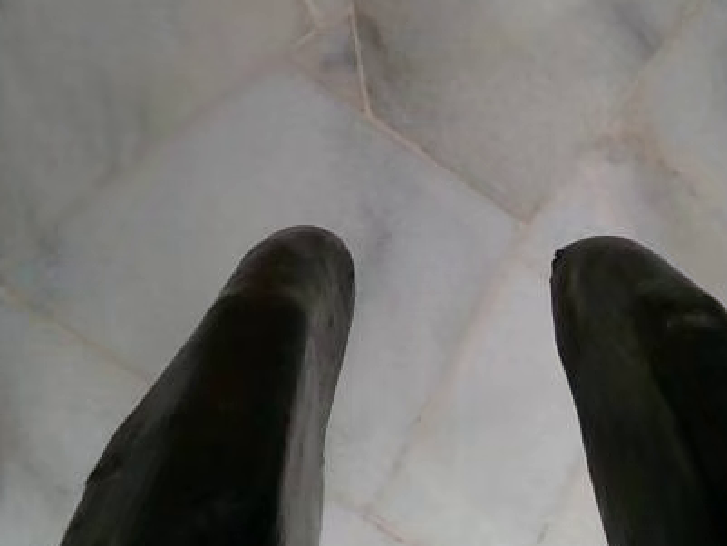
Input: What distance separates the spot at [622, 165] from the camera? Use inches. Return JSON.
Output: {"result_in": 25.7}
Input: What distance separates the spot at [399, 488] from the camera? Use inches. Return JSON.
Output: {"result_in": 26.1}
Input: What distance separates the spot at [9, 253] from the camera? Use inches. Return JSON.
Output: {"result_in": 24.8}
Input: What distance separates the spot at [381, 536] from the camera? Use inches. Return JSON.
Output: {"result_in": 26.2}
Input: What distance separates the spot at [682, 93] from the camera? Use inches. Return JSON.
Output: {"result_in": 25.7}
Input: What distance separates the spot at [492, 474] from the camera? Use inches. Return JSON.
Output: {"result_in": 26.2}
